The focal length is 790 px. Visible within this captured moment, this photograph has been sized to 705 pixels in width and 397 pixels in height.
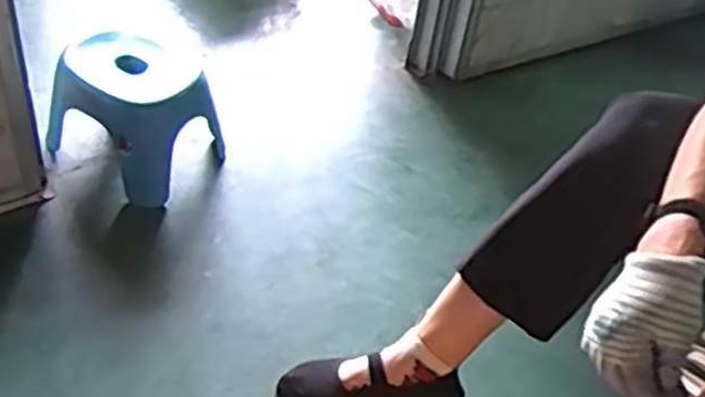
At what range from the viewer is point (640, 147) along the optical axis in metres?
0.910

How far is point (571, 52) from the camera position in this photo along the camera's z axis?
166.8 centimetres

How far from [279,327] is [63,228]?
1.235 ft

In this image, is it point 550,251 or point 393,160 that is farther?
point 393,160

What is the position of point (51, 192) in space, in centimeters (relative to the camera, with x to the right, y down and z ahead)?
(-49.0, -0.8, 123.2)

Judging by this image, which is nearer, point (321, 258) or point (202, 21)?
point (321, 258)

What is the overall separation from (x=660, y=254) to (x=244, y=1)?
111.1 cm

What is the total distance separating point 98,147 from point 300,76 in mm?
432

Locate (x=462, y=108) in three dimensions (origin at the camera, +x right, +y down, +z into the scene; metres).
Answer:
(0.196, -0.168, 1.521)

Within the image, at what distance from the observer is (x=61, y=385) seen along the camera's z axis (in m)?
1.042

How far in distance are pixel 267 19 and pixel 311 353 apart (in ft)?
2.556

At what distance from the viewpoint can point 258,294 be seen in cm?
117.9

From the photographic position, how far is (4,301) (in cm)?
110.7

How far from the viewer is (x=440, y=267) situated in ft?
4.118

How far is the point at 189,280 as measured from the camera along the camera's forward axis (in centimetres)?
117.6

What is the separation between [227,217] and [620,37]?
3.238ft

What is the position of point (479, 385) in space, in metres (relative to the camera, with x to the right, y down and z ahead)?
(0.162, 0.249, 1.124)

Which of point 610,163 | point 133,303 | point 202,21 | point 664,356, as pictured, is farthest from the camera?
point 202,21

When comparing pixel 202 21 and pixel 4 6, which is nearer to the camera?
pixel 4 6

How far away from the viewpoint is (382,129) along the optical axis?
1.471 meters

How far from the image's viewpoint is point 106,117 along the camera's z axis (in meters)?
1.201

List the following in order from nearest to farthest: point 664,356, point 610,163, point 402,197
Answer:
point 664,356
point 610,163
point 402,197

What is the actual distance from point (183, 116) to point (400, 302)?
1.394 ft
